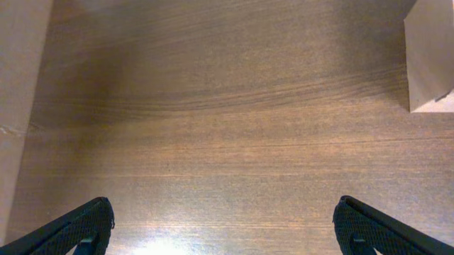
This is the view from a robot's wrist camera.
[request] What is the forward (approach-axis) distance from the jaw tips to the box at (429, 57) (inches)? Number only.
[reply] 7.1
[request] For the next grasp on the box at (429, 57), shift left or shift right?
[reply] right
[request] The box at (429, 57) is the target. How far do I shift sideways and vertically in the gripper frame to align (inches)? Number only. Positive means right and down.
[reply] [8.5, -1.3]
